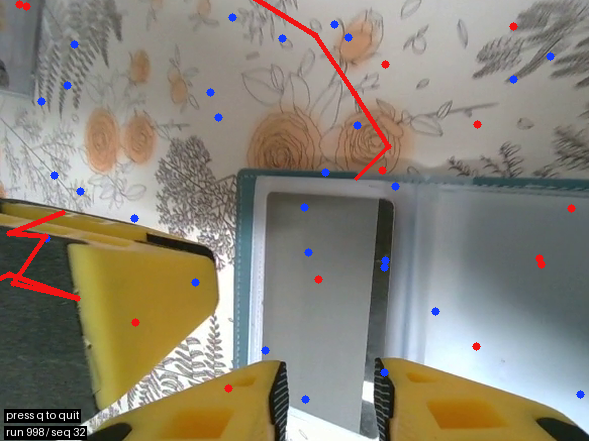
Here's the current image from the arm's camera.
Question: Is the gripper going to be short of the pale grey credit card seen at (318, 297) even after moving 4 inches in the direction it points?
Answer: No

